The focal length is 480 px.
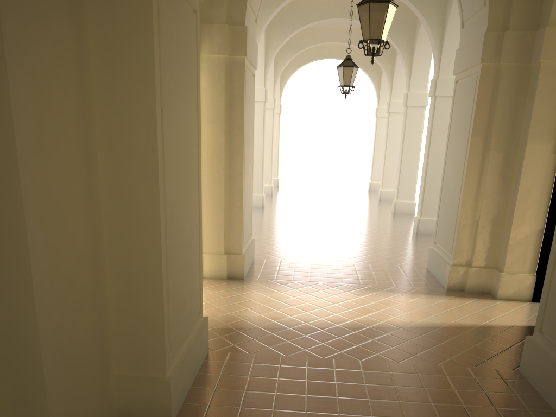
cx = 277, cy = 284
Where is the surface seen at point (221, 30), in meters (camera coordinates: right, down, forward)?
(-0.85, -3.83, 7.17)

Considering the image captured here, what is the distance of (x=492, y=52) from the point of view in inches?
279

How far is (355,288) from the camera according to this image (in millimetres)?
8080

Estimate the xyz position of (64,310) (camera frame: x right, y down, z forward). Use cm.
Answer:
(-141, 17, 313)

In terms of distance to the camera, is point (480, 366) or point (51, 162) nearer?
point (51, 162)

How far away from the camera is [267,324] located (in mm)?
6355

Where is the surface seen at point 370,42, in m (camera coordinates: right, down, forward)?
(1.10, -2.90, 5.69)

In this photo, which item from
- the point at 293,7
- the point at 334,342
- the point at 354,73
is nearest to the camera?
the point at 334,342

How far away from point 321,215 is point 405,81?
25.0 ft

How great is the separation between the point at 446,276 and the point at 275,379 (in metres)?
4.59

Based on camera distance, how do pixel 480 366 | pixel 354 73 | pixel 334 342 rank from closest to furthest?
pixel 480 366, pixel 334 342, pixel 354 73

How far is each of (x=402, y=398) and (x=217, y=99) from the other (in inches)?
212

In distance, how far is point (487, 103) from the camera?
288 inches

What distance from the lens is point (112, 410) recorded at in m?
4.04

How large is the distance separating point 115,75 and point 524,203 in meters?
6.35

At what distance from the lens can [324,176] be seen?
32736mm

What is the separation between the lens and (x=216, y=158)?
7.76 metres

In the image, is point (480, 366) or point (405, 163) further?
point (405, 163)

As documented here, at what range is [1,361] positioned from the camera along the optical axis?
2.92 metres

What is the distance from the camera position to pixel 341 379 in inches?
195

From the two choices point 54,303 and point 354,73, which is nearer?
point 54,303

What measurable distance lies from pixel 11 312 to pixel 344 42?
63.0 ft

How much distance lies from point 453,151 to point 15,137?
24.7 feet
